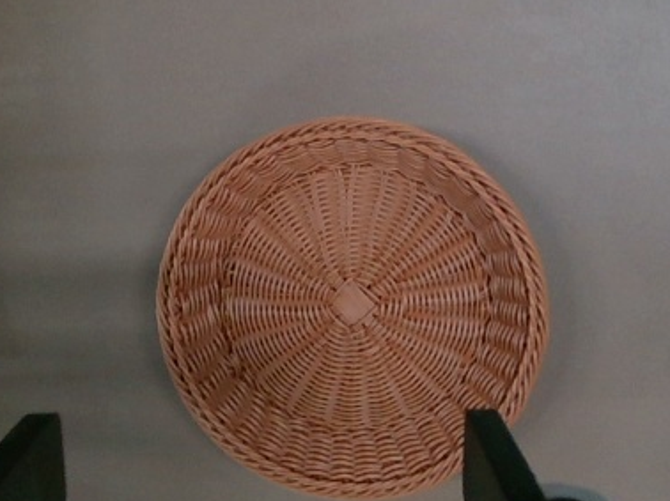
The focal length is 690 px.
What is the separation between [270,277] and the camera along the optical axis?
1.864 feet

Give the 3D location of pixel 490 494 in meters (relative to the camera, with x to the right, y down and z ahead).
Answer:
(0.028, 0.044, 0.127)

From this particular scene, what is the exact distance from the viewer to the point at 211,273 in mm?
560

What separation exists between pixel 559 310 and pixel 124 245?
36.5 centimetres

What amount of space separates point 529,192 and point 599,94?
0.307 ft

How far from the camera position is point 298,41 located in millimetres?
540

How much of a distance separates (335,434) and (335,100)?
272 mm

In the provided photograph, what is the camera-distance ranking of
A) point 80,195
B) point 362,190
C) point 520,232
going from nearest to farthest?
1. point 520,232
2. point 362,190
3. point 80,195

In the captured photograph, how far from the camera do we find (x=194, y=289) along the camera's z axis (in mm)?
549

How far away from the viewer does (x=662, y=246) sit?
0.541 m

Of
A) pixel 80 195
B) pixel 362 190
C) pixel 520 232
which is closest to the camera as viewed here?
pixel 520 232

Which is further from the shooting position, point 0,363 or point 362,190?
point 0,363

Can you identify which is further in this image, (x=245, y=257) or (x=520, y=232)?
(x=245, y=257)

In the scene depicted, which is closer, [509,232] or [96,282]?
[509,232]

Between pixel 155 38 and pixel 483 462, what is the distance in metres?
0.503

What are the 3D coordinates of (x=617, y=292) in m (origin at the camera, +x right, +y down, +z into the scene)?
(0.227, 0.034, 0.552)

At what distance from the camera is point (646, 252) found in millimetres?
543

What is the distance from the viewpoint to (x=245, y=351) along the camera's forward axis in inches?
22.80

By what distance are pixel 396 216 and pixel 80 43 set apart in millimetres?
297

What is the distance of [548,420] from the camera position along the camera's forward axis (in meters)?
0.578

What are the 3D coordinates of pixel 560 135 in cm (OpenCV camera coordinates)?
(17.8, -9.1, 53.3)

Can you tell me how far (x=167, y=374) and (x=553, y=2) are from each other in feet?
1.449

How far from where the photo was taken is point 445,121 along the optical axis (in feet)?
1.771
